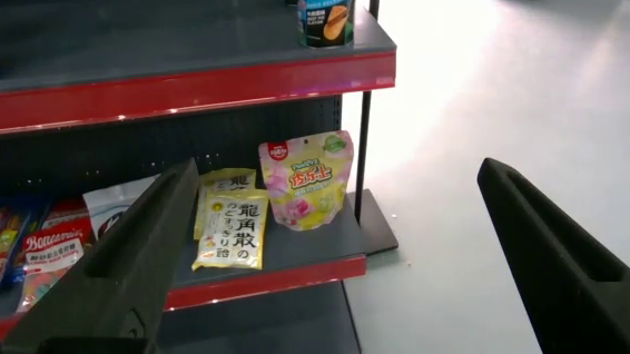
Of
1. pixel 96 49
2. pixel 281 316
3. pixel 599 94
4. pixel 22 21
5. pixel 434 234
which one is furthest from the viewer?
pixel 599 94

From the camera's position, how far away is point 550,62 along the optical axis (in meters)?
2.294

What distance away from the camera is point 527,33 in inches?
101.00

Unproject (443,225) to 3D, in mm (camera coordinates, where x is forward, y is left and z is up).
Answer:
(1427, -499, -190)

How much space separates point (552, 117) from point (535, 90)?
237 millimetres

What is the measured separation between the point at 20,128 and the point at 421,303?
45.34 inches

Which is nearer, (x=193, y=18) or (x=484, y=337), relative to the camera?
(x=193, y=18)

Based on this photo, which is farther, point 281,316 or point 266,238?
point 281,316

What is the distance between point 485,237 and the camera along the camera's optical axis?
138.6 cm

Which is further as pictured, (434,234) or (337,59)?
(434,234)

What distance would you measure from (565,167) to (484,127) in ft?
1.297

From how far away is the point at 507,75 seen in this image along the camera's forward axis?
219.3cm

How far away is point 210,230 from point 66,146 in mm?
359

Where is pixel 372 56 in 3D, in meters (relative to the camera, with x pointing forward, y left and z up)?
(0.412, -0.064, 0.134)

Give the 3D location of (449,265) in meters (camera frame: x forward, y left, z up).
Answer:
(1.301, -0.476, -0.315)

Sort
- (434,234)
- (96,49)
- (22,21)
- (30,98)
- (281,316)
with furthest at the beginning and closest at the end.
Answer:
1. (434,234)
2. (281,316)
3. (22,21)
4. (96,49)
5. (30,98)

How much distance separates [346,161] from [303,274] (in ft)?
0.761

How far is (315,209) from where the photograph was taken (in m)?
0.736

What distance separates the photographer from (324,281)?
72.3 centimetres

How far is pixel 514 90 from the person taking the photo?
2091 millimetres

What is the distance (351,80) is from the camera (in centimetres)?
41.7

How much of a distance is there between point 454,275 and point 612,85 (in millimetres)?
1743

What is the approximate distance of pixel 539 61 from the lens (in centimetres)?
230.0
